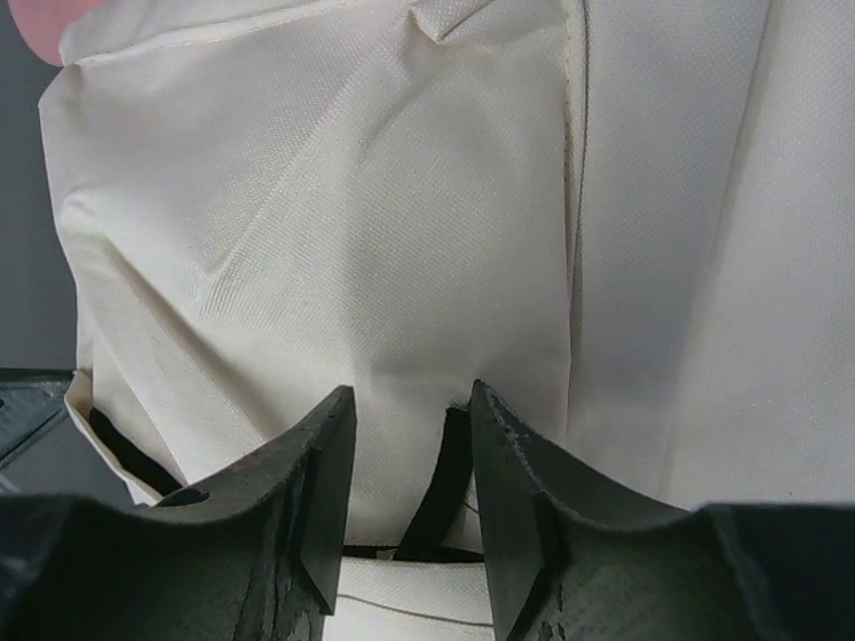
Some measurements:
Prompt: Check the distance from my fingertips to the narrow black strip at column 444, row 500.
A) 2 cm B) 3 cm
Response: B)

